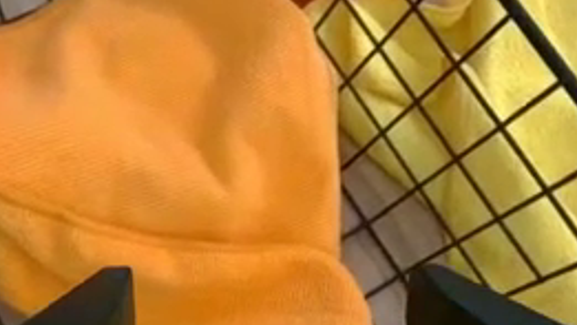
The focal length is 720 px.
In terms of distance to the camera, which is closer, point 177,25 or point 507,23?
point 177,25

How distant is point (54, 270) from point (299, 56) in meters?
0.135

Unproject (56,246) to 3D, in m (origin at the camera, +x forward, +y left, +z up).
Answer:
(0.267, 0.088, -0.032)

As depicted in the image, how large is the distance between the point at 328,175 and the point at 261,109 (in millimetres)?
41

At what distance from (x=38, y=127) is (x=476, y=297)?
212mm

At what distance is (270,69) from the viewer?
309mm

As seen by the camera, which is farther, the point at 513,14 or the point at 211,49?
the point at 211,49

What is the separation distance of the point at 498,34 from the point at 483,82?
0.084ft

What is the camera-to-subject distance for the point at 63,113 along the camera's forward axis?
0.905ft

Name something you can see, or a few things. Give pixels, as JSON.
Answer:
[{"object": "black wire basket", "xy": [525, 164]}]

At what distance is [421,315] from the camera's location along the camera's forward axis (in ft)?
0.343

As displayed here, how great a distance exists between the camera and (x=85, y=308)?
86 mm

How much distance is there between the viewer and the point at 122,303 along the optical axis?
0.301 ft

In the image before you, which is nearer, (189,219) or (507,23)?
(189,219)

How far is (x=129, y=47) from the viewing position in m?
0.316

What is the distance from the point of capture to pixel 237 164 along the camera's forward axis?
0.987 feet

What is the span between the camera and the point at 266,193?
1.003ft

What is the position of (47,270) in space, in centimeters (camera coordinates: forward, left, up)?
(27.2, 9.4, -4.2)
